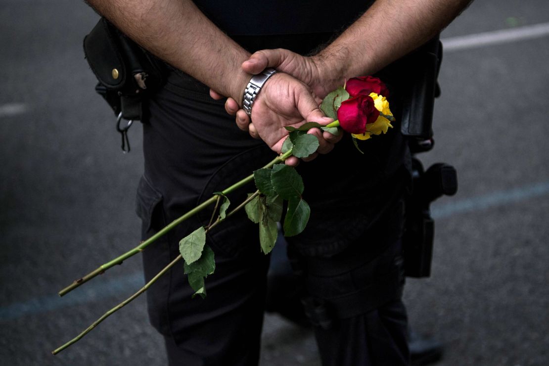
| the green rose stem seen at column 165, row 229 distance to camera | 4.3 ft. |
| the metal carabiner seen at column 124, row 132 → the black leather pouch seen at column 122, row 70 length | 0.5 ft. |
| Euclidean the green rose stem seen at column 165, row 229–the cargo pocket seen at column 154, row 252 | 0.6 ft. |
| depth to the silver wristwatch | 4.3 ft. |
| camera-to-metal carabiner distance | 5.1 ft. |
| lens-to-black leather pouch seen at column 122, row 70 distance | 4.6 ft. |
| the cargo pocket seen at column 154, row 252 depth estimate | 4.9 ft. |
